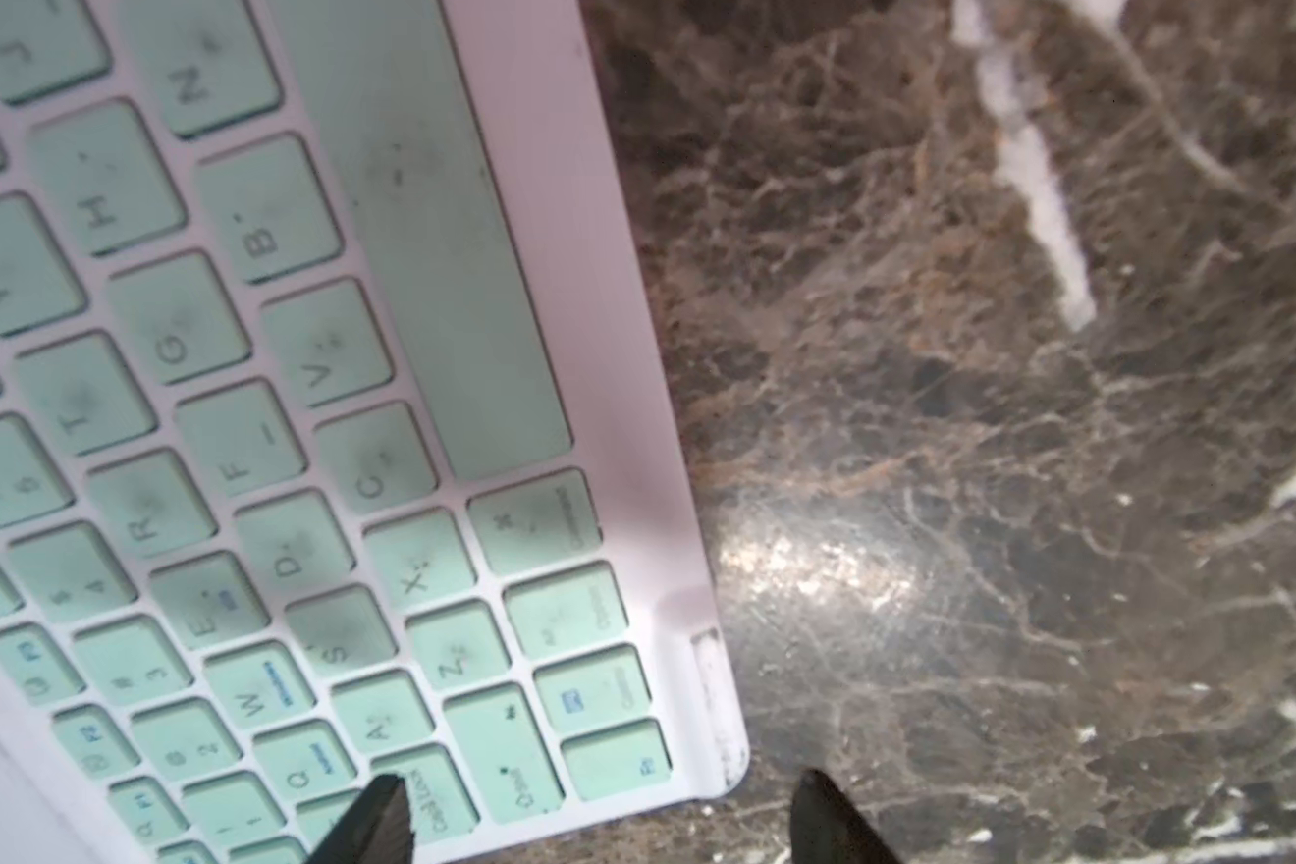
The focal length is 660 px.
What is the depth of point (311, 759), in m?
0.122
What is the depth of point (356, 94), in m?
0.083
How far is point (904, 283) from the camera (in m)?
0.097
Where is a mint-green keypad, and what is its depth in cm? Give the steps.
Location: (260, 190)
Edge pixels: (216, 229), (320, 188)
Span in the image = √((320 - 216)² + (229 - 188)²) = 112 px
Physical span ≈ 1.4 cm
Distance from the camera = focal length × physical span / span in the image = 660 × 1.4 / 112 = 8.2 cm
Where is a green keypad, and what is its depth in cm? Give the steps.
Location: (489, 718)
Edge pixels: (468, 768), (541, 739)
Span in the image = √((541 - 468)² + (768 - 739)²) = 79 px
Physical span ≈ 1.5 cm
Distance from the camera = focal length × physical span / span in the image = 660 × 1.5 / 79 = 12.5 cm
